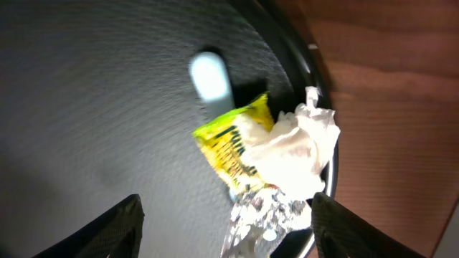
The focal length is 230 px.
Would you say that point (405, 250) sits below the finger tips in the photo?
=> Yes
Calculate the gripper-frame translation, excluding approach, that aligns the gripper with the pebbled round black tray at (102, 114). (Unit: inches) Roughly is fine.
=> 4 in to the left, 0 in up
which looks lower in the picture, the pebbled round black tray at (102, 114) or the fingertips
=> The fingertips
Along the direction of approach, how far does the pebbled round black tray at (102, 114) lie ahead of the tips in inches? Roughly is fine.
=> 4 in
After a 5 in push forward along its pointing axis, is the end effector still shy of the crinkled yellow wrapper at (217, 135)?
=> No
